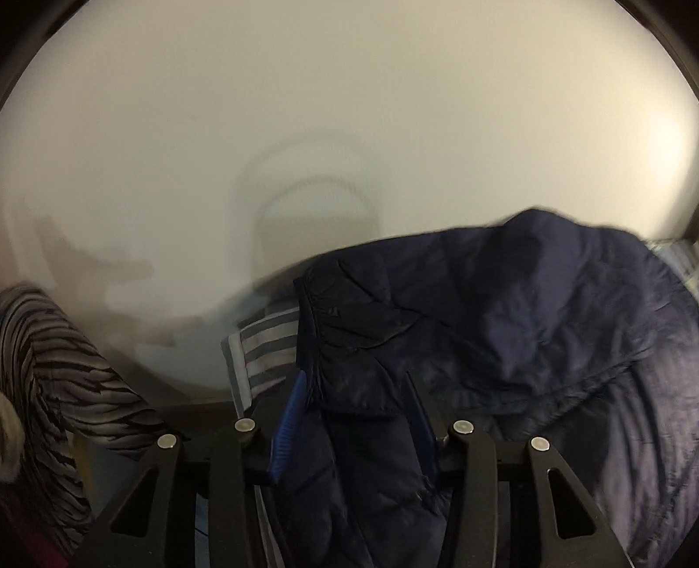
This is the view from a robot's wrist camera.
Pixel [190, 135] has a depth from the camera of 15 cm.
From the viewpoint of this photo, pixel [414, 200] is 23 cm away.
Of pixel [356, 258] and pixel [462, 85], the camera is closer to pixel [462, 85].
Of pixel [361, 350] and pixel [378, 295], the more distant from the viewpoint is pixel [378, 295].
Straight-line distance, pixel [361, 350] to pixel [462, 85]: 22 cm.
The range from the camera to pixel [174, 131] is 14 cm.
